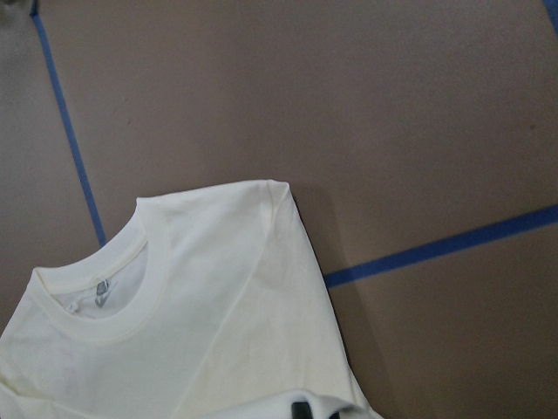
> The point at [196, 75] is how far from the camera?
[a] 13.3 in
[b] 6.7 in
[a] 13.3 in
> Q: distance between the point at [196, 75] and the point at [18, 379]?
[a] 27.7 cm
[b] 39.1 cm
[b] 39.1 cm
